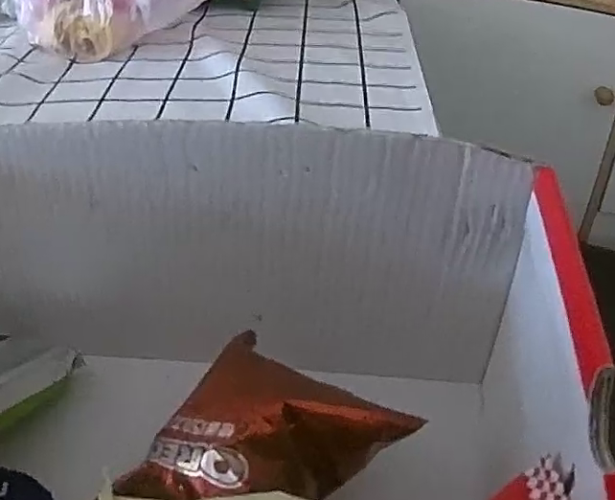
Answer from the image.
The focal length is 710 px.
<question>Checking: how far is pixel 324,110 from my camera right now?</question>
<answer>48.3 centimetres</answer>
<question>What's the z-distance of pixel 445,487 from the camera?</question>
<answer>24.8 centimetres</answer>
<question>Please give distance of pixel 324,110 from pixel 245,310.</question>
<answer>24.4 centimetres</answer>
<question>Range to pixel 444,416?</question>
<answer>27.4 centimetres</answer>
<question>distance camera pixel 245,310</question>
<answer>27.3 centimetres</answer>
